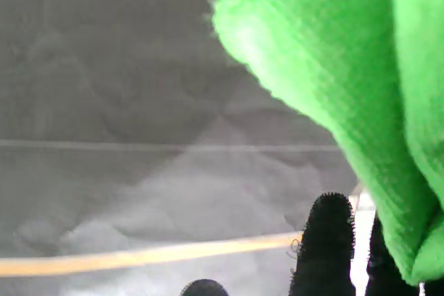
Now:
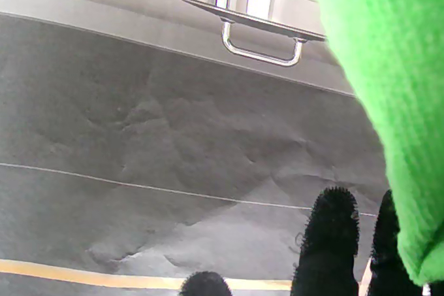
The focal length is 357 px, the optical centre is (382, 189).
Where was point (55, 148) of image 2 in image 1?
out of view
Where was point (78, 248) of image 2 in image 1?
[4, 232]
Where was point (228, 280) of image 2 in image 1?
[194, 245]
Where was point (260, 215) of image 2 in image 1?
[216, 163]
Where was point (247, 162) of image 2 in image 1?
[187, 99]
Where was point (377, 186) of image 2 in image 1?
hidden
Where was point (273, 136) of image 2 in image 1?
[212, 64]
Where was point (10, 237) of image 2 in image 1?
out of view
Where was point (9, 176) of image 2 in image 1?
out of view
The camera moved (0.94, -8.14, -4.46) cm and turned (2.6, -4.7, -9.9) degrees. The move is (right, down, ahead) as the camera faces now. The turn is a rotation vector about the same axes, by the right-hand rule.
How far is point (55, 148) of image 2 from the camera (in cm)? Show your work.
Match in image 1: out of view, so can't triangulate
Estimated depth ≈ 41.1 cm
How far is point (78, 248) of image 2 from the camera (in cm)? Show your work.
Match in image 1: (4, 232)
Lens distortion: too large to triangulate
Estimated depth ≈ 45.9 cm
